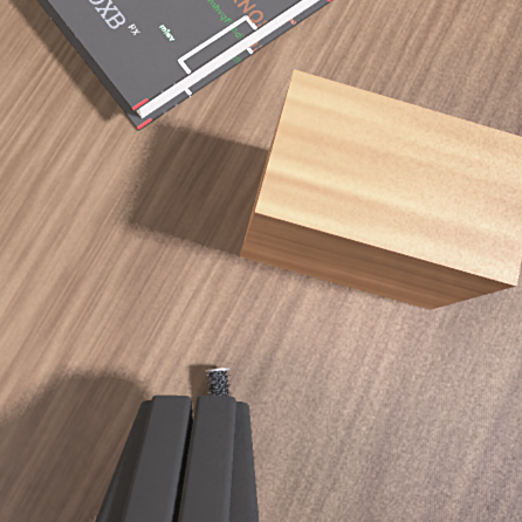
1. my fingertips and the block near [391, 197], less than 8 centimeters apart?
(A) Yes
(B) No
(A) Yes
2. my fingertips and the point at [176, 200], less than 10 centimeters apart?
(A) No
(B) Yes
(B) Yes
